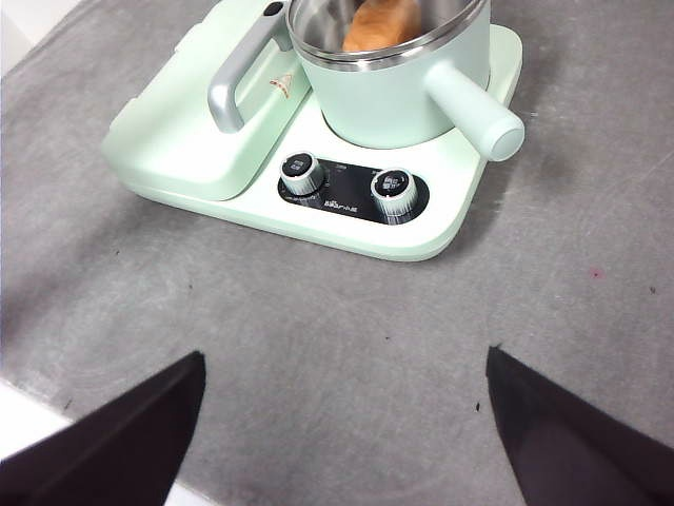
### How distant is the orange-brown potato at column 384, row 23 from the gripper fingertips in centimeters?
Approximately 30.7 cm

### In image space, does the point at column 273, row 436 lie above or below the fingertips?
Below

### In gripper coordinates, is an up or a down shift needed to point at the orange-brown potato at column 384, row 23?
Up

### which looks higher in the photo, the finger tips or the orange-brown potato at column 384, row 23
The orange-brown potato at column 384, row 23

